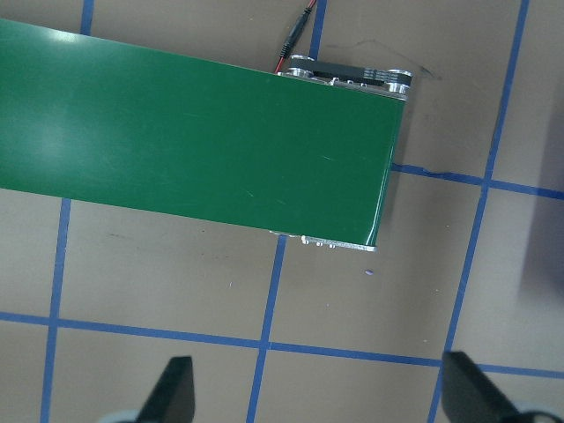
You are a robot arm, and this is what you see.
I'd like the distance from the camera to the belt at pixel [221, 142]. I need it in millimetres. Approximately 392mm.
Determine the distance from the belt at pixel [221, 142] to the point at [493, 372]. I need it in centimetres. Approximately 46.9cm.
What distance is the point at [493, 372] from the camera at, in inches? Approximately 21.5in.
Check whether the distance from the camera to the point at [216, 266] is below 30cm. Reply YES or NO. NO.
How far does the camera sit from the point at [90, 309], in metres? Approximately 0.472m.
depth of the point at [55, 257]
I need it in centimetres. Approximately 46.0cm.
